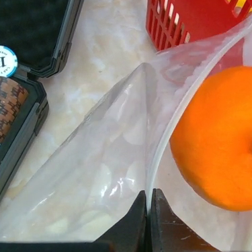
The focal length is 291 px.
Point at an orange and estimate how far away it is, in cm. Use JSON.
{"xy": [234, 138], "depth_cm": 12.5}
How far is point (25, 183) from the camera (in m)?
0.349
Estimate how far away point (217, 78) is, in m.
0.135
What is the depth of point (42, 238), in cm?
33.1
